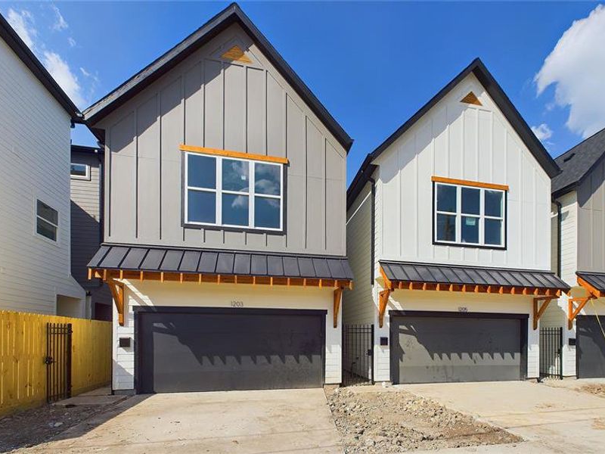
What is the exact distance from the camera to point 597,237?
1209 centimetres

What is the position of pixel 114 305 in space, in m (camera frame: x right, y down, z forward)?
(-4.32, 1.81, 9.71)

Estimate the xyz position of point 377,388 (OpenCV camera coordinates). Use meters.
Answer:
(1.94, 4.13, 10.09)

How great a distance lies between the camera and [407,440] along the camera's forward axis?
597 centimetres

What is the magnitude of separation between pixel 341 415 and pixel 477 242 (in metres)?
6.55

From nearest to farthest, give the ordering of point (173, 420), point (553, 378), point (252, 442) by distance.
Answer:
point (252, 442) → point (173, 420) → point (553, 378)

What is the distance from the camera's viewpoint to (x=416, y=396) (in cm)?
916

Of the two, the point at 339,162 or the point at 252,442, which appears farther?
the point at 339,162

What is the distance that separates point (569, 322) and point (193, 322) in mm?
11128

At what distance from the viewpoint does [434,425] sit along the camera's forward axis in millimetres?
6715

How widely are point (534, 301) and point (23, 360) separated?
12.7 metres

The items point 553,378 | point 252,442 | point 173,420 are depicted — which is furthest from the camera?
point 553,378

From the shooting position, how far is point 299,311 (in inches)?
409

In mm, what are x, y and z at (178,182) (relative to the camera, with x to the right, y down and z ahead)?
(-3015, -1086, 10115)

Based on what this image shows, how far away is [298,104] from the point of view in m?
10.8

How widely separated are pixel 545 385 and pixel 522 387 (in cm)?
98

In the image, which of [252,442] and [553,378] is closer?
[252,442]

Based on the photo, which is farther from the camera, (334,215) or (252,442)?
(334,215)

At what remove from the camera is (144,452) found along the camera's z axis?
5859 mm

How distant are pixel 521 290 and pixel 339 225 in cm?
537

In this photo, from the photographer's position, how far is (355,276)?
12966mm

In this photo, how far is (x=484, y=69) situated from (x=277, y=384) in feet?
34.8

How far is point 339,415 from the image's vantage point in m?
7.55
